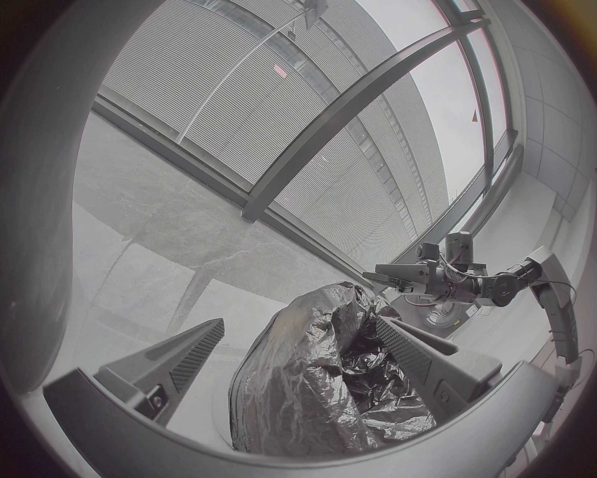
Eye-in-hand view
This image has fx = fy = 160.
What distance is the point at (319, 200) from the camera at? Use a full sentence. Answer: The point at (319, 200) sits 35.0 in from the camera.
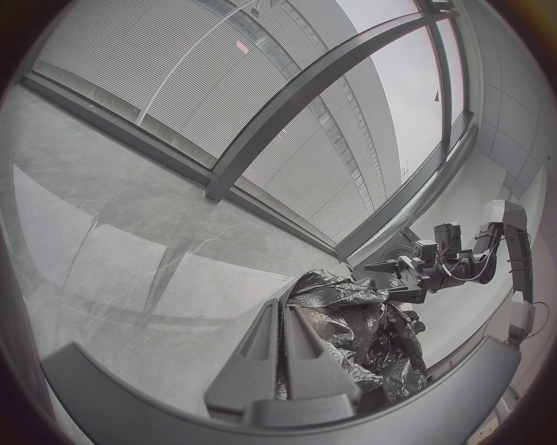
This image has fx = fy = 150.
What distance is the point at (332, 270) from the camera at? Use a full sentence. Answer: The point at (332, 270) sits 45.5 in from the camera.
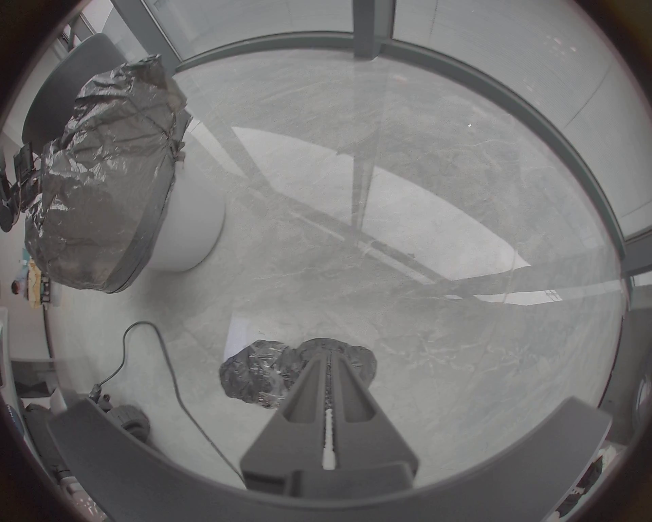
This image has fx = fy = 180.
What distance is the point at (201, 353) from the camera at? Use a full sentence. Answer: The point at (201, 353) sits 9.5 in from the camera.
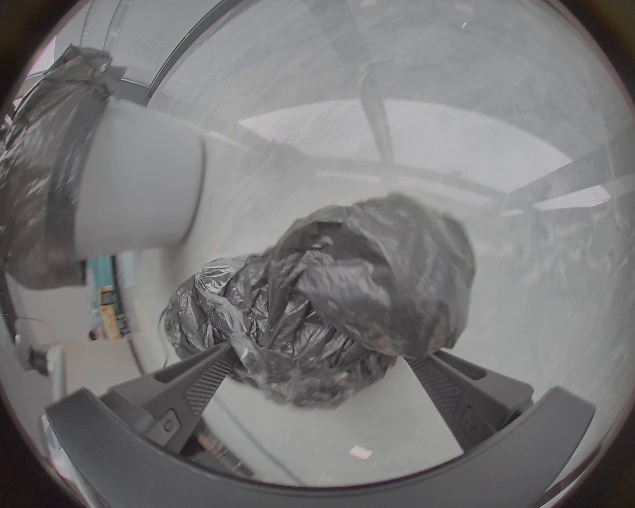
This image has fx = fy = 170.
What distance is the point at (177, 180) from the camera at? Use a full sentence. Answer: The point at (177, 180) sits 6.1 in from the camera.
